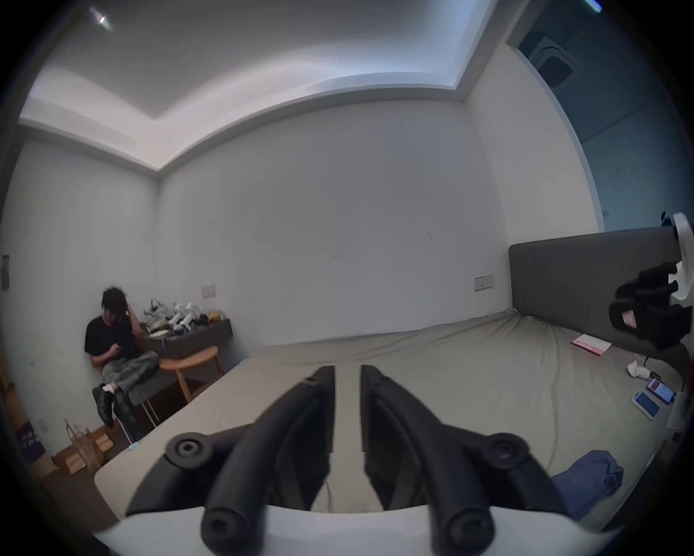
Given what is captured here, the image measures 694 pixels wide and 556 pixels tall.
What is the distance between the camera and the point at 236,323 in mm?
1505

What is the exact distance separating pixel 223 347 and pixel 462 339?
6.050ft

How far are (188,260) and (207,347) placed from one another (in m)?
0.881

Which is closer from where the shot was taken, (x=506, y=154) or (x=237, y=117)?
(x=506, y=154)

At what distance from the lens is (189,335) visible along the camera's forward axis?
1.055m

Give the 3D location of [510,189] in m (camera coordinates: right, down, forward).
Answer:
(1.203, -0.660, 1.108)

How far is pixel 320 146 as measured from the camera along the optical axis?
1.365m

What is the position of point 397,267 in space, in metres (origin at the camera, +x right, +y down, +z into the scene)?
(0.344, -0.078, 1.368)

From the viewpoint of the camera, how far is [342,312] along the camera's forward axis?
1.419 metres

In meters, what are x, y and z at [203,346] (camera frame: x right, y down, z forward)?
(-1.003, 0.474, 1.151)

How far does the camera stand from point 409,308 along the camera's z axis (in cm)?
137.4

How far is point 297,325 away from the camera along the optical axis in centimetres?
145.5

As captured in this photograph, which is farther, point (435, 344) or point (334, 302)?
point (334, 302)

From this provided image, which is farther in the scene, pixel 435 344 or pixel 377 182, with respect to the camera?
pixel 377 182

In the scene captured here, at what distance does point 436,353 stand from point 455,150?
1.490 m

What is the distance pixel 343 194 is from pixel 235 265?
39.13 inches

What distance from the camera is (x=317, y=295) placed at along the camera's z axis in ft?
4.686

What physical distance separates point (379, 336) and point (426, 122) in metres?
1.727

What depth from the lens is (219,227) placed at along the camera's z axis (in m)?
1.473

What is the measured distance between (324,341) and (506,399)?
1180 mm

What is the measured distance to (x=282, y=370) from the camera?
103.0 centimetres
